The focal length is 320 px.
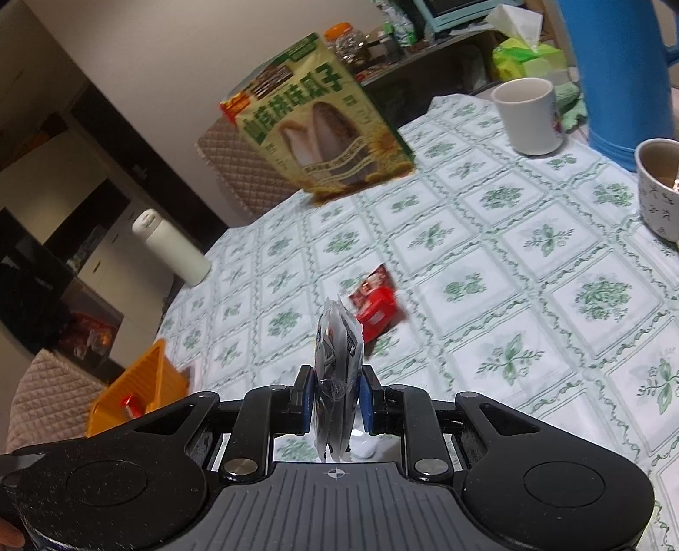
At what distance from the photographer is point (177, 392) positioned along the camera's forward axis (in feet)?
1.268

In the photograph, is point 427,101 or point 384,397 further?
point 427,101

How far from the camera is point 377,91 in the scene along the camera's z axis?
1.160 m

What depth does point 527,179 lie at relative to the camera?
1.070 ft

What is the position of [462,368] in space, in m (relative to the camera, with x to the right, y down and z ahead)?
(0.098, 0.073, 0.238)

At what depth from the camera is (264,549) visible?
3.4 centimetres

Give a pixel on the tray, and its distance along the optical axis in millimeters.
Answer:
(137, 394), 440 millimeters

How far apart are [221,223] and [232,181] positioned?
2141 millimetres

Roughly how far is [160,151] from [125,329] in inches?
55.64

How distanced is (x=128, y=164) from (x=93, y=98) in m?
0.828

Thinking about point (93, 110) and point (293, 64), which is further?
point (93, 110)

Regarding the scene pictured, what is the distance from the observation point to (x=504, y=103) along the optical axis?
1.011 feet

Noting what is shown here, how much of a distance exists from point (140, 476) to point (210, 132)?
123.7 centimetres

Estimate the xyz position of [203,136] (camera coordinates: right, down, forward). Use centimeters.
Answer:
(-49.8, -52.2, 105.4)

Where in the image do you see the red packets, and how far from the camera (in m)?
(374, 305), 0.294 m

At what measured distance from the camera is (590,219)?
0.246 metres

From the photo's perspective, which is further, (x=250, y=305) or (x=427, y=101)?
(x=427, y=101)

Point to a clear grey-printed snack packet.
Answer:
[339, 355]

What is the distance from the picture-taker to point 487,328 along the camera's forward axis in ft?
0.816

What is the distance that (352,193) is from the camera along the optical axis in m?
0.518
